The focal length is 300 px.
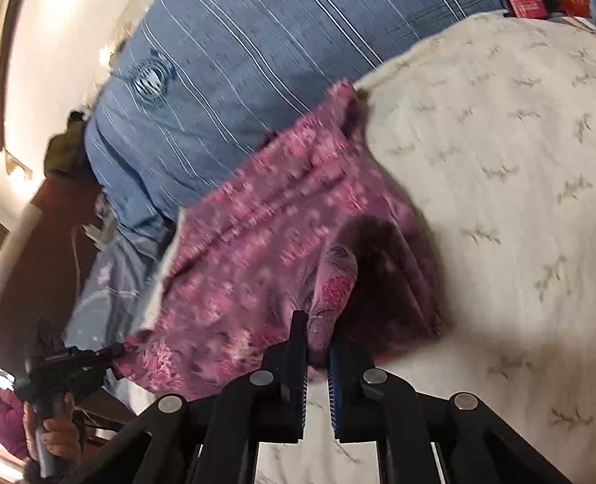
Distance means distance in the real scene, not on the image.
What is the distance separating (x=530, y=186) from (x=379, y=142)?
0.156 m

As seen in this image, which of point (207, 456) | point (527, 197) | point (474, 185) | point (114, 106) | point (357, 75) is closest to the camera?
point (207, 456)

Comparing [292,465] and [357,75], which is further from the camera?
[357,75]

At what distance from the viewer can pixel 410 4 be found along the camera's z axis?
0.295 m

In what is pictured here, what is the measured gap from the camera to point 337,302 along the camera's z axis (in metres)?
0.111

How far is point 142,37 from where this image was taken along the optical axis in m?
0.462

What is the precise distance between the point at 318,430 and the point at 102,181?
3.024ft

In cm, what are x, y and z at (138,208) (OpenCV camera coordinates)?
(-44.9, -9.3, 75.7)

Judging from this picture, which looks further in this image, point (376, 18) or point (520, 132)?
point (376, 18)

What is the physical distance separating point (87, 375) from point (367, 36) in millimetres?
576

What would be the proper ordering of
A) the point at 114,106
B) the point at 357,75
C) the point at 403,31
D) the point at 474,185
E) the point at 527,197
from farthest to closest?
the point at 114,106
the point at 357,75
the point at 403,31
the point at 474,185
the point at 527,197

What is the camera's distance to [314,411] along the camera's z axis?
0.607 feet

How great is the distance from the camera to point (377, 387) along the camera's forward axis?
0.235 feet

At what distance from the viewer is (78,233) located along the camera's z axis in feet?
2.648

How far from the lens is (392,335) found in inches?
5.64

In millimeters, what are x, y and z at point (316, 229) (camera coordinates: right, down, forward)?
(16, -11, 254)

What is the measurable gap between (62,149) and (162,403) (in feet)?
3.927

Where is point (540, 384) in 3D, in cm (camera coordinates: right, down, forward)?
(11.3, 6.8, 9.4)

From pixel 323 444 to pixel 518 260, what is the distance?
166mm

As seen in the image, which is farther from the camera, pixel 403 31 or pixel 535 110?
pixel 403 31

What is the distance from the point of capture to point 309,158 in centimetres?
32.3

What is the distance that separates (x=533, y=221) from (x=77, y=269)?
106.1cm

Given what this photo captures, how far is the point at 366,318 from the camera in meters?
0.145
